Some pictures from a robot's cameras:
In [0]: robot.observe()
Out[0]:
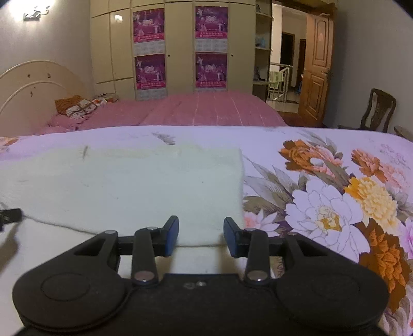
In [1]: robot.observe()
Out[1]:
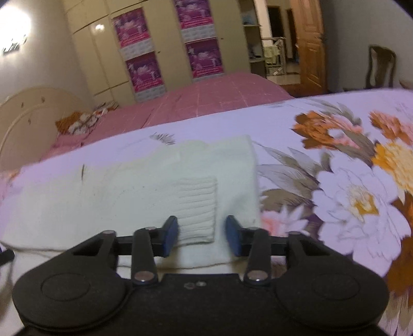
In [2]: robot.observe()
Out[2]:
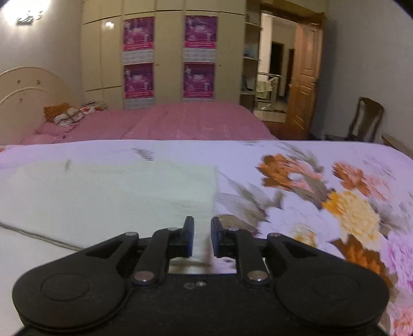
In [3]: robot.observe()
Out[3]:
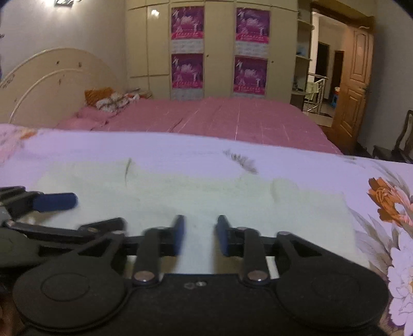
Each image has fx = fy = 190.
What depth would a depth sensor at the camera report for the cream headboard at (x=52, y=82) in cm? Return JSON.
{"estimate_cm": 95}
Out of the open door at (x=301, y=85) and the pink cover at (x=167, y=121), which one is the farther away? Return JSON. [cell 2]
{"estimate": "open door"}
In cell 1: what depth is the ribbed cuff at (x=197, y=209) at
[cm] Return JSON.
{"estimate_cm": 17}
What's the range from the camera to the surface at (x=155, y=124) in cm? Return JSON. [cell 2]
{"estimate_cm": 125}
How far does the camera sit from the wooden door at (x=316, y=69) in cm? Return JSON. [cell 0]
{"estimate_cm": 212}
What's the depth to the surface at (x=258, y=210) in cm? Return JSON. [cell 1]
{"estimate_cm": 16}
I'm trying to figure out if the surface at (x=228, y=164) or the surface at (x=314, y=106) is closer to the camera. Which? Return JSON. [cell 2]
{"estimate": "surface at (x=228, y=164)"}
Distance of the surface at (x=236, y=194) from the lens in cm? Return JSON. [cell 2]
{"estimate_cm": 25}
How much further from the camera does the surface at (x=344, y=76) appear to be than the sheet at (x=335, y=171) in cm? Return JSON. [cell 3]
{"estimate_cm": 182}
